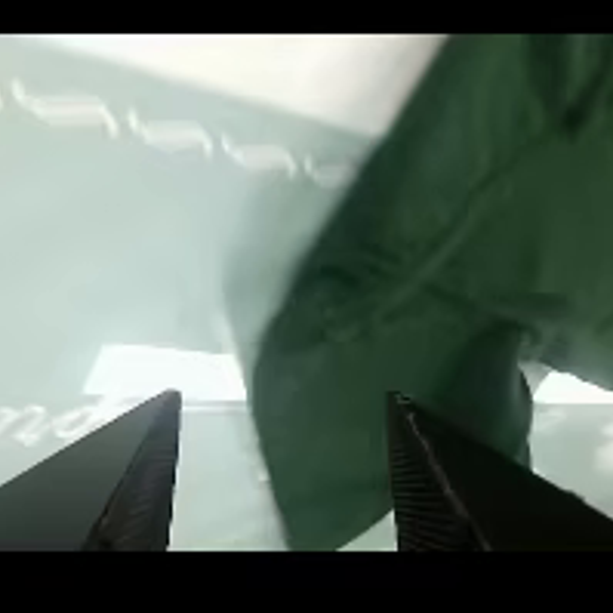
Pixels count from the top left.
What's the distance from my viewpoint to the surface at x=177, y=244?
The surface at x=177, y=244 sits about 10.5 inches away.
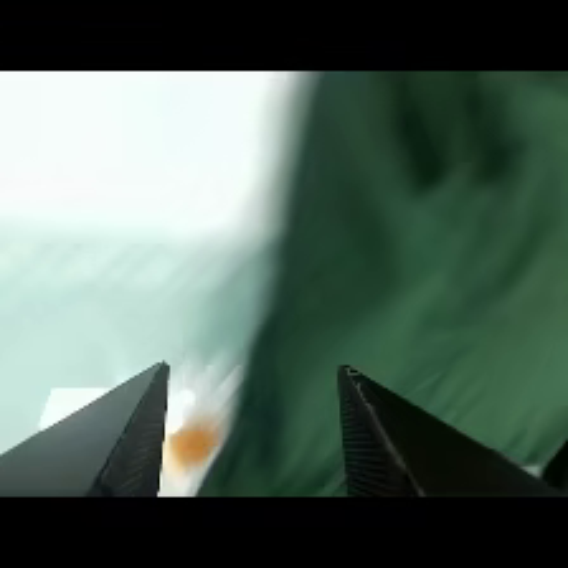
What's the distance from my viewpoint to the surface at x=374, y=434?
The surface at x=374, y=434 sits about 3.5 inches away.
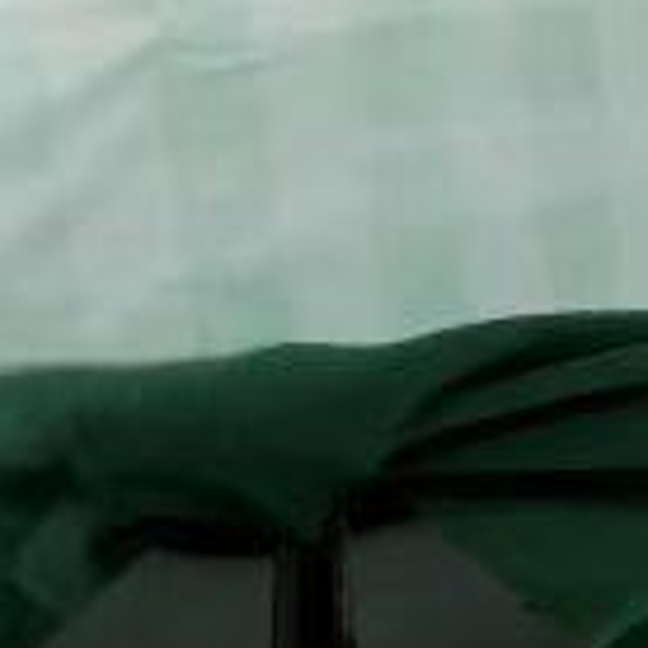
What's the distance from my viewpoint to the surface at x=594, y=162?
The surface at x=594, y=162 sits about 18.5 inches away.
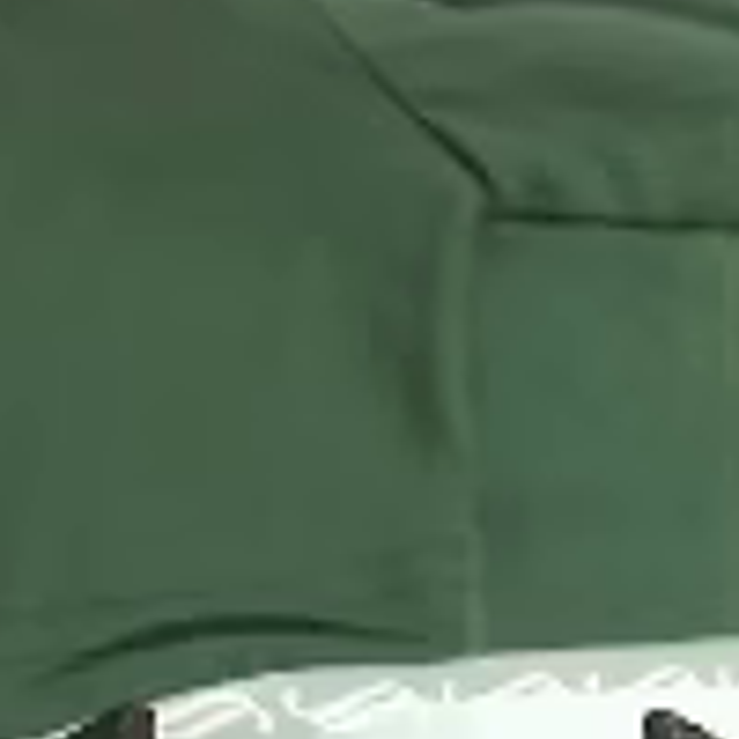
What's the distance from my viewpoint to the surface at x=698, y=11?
The surface at x=698, y=11 sits about 14.7 inches away.
